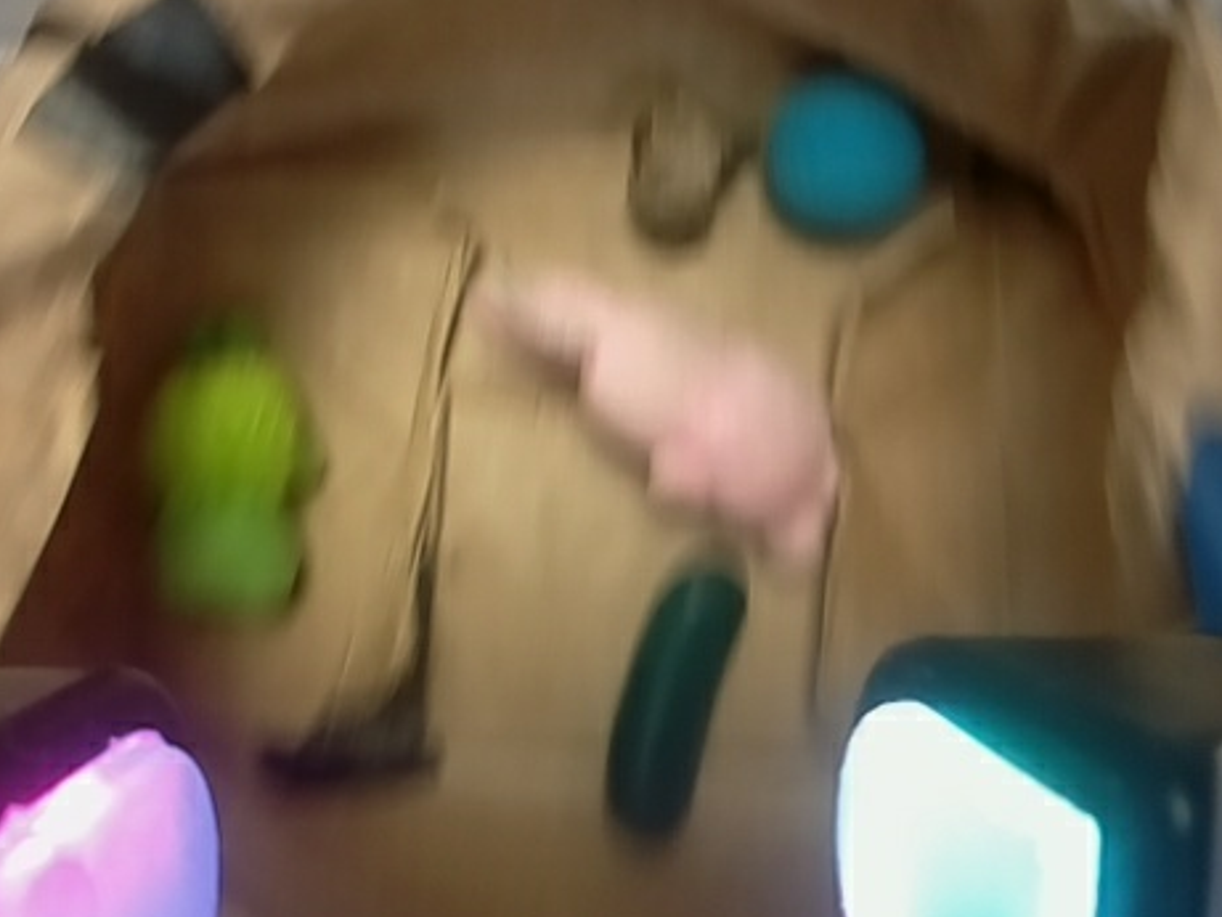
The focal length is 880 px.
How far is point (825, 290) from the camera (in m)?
0.242
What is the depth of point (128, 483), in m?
0.223
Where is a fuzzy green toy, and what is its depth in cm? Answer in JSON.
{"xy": [226, 478], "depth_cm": 21.7}
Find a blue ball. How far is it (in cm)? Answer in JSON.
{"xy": [844, 160], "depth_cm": 21.6}
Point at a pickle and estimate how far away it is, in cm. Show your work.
Pixel: (671, 701)
Opposite edges: (631, 832), (709, 565)
Size in the image = √((709 − 631)² + (832 − 565)²) = 278 px
Physical size ≈ 7.1 cm
Distance = focal length × physical size ÷ size in the image = 880 × 7.1 ÷ 278 = 22.5 cm
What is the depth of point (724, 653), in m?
0.222
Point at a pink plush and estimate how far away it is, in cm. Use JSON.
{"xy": [682, 417], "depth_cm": 20.4}
